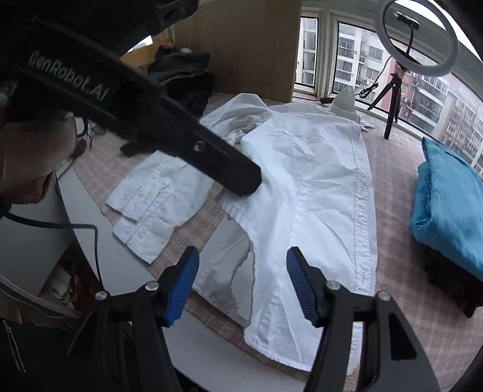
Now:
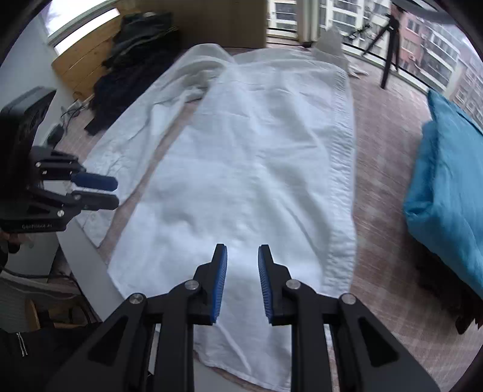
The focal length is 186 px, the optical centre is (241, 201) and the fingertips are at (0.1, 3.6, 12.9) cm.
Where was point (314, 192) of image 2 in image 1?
[344, 214]
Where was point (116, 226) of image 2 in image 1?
[174, 245]
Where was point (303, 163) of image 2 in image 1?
[334, 194]
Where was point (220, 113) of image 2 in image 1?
[271, 152]
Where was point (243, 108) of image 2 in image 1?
[288, 150]
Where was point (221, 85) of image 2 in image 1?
[269, 129]
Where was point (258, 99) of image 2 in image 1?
[298, 143]
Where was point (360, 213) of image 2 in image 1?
[381, 234]
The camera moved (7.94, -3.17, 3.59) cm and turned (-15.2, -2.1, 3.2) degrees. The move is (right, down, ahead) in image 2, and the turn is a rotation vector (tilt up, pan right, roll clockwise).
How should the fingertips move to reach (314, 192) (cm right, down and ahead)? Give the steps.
In image 1: (344, 214)
Lens distortion: too large to triangulate
Estimated depth ≈ 16.5 cm
Right of the camera ≈ 6.9 cm
Down from the camera ≈ -0.8 cm
From the fingertips = (right, down, depth) − fingertips = (6.9, -0.8, 16.5) − (0.1, 3.6, 12.9) = (6.8, -4.4, 3.6) cm
Between the fingers? no
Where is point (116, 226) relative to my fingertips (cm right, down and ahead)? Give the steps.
In image 1: (174, 245)
Lens distortion: too large to triangulate
Estimated depth ≈ 17.8 cm
Right of the camera ≈ -14.5 cm
Down from the camera ≈ 2.9 cm
From the fingertips = (right, down, depth) − fingertips = (-14.5, 2.9, 17.8) − (0.1, 3.6, 12.9) = (-14.6, -0.7, 4.9) cm
Between the fingers? no
